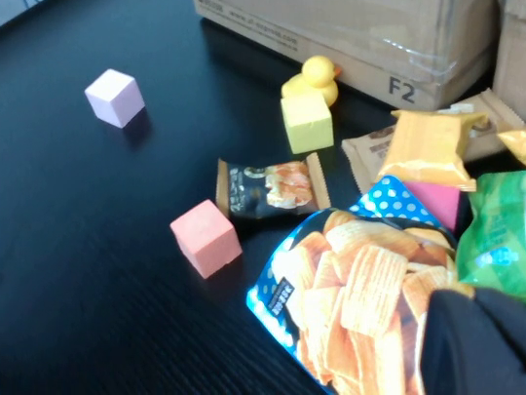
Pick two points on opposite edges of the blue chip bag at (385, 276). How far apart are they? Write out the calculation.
Physical span: about 12.9 cm
Edge pixels: (299, 362), (439, 224)
Apparent span = sqrt((439 - 299)^2 + (362 - 224)^2) = 197 px
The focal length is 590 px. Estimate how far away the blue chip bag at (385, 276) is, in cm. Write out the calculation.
Depth = focal length * physical span / apparent span = 590 * 12.9 / 197 = 38.6 cm
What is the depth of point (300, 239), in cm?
39.8
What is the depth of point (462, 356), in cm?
9.3
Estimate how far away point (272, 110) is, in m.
0.55
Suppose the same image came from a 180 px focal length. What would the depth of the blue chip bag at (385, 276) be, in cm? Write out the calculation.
Depth = focal length * physical span / apparent span = 180 * 12.9 / 197 = 11.8 cm
